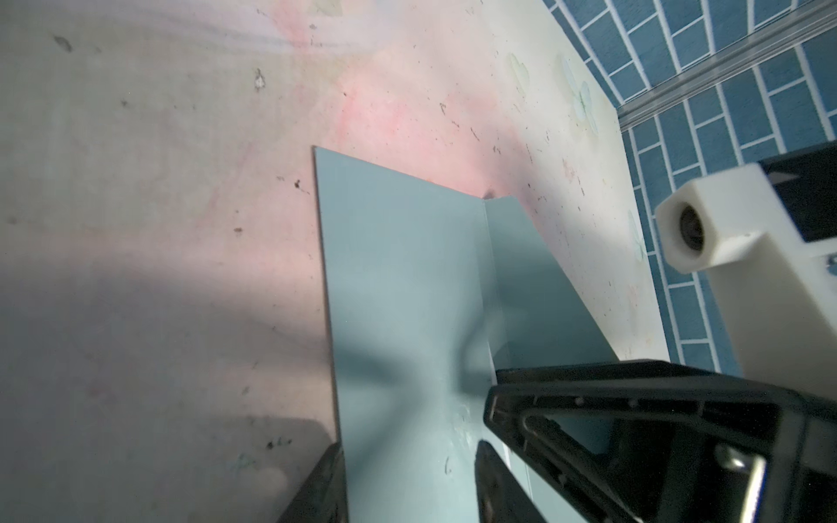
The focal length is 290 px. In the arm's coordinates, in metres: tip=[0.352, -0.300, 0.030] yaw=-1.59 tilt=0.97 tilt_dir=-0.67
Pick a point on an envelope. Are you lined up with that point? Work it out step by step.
Envelope: at (398, 271)
Where the gripper would land, going straight down: (373, 446)
Gap right in the image: about 0.012 m
Gap up in the image: about 0.063 m
Image right, in the arm's axes = (cos(yaw), sin(yaw)) = (cos(-1.59), sin(-1.59)) = (-0.019, -1.000)
Image up, in the arm's axes = (-sin(yaw), cos(yaw)) = (1.000, -0.019)
Move = gap right * image right + gap up * image up = 0.012 * (-0.019, -1.000) + 0.063 * (1.000, -0.019) = (0.063, -0.013) m
Target = tip + move = (0.352, -0.300) + (0.063, -0.013) = (0.415, -0.313) m
Distance to move = sqrt(0.063^2 + (-0.013)^2) = 0.064 m
Lined up (within 0.02 m)? 0.064 >= 0.02, so no
